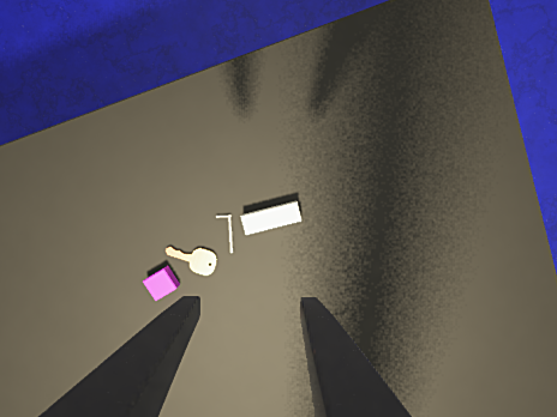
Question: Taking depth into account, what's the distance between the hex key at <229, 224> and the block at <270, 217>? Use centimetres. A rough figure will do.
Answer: Approximately 5 centimetres

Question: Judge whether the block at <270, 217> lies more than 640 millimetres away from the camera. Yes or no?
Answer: No

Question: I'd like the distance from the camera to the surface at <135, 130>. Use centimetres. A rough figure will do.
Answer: Approximately 31 centimetres

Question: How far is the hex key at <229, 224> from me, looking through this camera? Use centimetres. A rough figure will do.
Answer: Approximately 31 centimetres

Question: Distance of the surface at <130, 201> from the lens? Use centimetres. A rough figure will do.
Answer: Approximately 31 centimetres

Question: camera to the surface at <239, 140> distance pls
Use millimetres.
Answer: Approximately 306 millimetres

